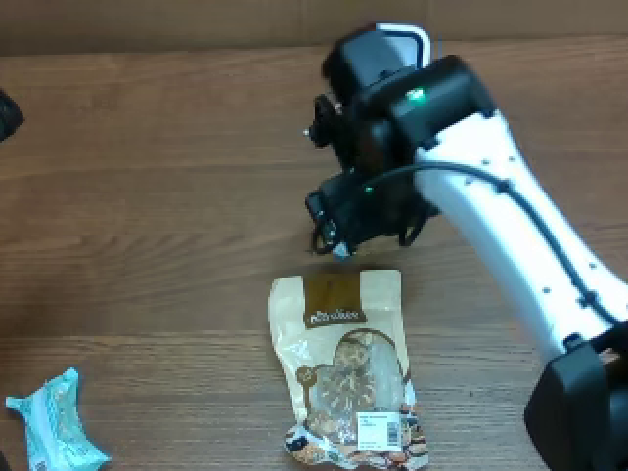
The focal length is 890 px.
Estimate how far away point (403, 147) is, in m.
0.634
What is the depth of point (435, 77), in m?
0.629
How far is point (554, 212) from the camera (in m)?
0.584
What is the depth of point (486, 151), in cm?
60.3
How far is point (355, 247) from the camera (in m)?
0.792
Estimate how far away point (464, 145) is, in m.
0.605
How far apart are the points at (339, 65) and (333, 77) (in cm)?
1.2
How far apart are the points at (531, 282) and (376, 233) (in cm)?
24.3
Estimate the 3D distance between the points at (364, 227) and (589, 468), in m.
0.308
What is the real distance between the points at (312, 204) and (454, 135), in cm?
22.3
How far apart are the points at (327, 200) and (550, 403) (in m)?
0.308
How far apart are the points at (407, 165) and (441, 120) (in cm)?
4.4
